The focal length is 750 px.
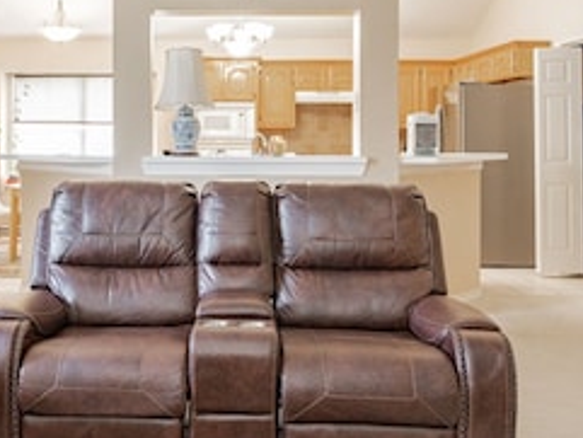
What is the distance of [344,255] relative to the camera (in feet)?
10.4

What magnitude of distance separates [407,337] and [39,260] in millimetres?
1511

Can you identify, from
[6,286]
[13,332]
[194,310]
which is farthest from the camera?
[6,286]

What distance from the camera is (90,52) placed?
30.3 ft

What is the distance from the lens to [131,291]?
302 centimetres

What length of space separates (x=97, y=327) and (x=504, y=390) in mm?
1487

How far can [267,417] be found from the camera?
2636 mm

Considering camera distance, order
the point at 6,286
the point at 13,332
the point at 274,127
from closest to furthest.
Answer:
the point at 13,332 < the point at 6,286 < the point at 274,127

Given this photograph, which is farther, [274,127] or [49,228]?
[274,127]

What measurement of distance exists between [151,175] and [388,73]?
1.63m

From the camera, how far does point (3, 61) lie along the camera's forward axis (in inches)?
353

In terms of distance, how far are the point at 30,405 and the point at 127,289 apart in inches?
24.7

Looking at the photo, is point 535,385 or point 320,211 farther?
point 535,385

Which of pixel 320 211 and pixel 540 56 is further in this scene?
pixel 540 56

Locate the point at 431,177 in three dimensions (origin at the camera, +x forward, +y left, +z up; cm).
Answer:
(550, -98, 31)

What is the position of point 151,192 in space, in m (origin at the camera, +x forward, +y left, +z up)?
(3.17, 0.61, 0.12)

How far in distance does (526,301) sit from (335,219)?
10.4ft

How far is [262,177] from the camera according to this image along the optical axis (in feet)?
15.1

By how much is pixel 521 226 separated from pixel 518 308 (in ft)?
6.04

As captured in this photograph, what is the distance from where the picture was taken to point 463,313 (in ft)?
9.36

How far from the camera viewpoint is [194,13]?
15.5 ft

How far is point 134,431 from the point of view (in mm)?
2596

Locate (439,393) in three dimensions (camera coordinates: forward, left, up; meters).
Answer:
(2.62, -0.47, -0.56)
